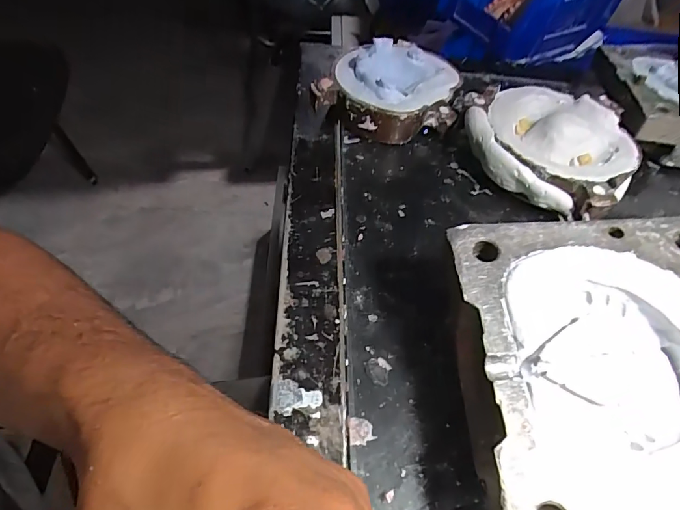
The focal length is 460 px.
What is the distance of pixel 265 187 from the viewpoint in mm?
1397

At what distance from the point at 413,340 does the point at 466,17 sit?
0.372m

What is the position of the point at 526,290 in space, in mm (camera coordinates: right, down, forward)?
(74, 14, 183)

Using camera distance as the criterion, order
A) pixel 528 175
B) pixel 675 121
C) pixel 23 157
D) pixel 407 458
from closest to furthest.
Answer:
pixel 407 458 → pixel 528 175 → pixel 675 121 → pixel 23 157

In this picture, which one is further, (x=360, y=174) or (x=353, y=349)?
(x=360, y=174)

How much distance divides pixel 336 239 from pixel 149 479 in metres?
0.159

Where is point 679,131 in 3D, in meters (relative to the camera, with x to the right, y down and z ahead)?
(0.229, -0.083, 0.310)

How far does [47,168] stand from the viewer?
1.331 m

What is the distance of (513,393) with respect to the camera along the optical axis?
6.41 inches

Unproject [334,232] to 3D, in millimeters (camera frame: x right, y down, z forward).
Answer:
(-3, -13, 263)

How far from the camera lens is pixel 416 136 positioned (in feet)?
1.068

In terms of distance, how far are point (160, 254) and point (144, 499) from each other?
4.233 feet

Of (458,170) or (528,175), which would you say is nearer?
(528,175)

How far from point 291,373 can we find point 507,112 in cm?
22.5

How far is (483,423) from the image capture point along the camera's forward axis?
169mm

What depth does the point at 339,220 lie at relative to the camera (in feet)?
0.884

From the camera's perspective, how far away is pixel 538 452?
6.04 inches

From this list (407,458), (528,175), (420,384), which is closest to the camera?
(407,458)

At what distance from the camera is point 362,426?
0.195 metres

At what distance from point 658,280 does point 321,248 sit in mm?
157

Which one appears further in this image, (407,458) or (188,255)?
(188,255)

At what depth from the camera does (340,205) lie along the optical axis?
0.913ft
